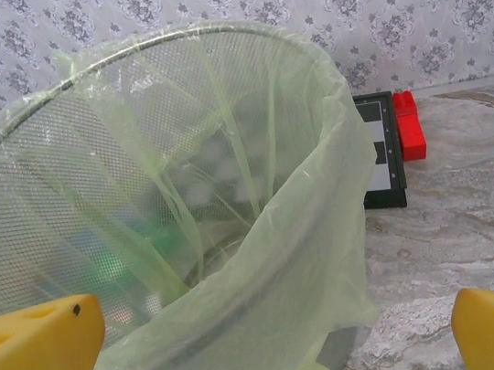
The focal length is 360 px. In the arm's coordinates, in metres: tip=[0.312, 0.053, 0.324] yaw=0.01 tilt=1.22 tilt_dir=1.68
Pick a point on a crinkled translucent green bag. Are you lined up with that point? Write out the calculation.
Crinkled translucent green bag: pixel (184, 183)
Where the gripper would land if lowered straight down: below the picture
Gap right in the picture ≈ -0.148 m
Gap up in the picture ≈ 0.224 m
Picture right, in the arm's axes = (cos(yaw), sin(yaw)) = (cos(0.01), sin(0.01)) = (1.000, 0.010)
Picture up, in the arm's axes = (-sin(yaw), cos(yaw)) = (-0.010, 1.000)
Move = gap right × picture right + gap up × picture up = -0.148 × (1.000, 0.010) + 0.224 × (-0.010, 1.000) = (-0.150, 0.223) m
Target = tip + move = (0.312, 0.053) + (-0.150, 0.223) = (0.162, 0.276) m
Distance to move = √((-0.150)² + 0.223²) = 0.269 m
Lined up (within 0.02 m)? 0.269 ≥ 0.02, so no
